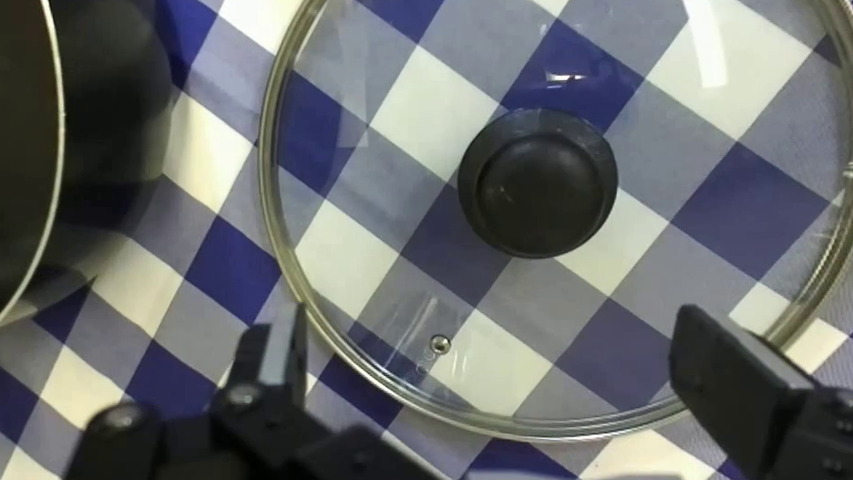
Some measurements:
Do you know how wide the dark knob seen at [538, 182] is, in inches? I'd put it at 2 in.
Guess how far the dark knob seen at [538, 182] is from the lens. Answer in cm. The camera is 24 cm from the dark knob seen at [538, 182].
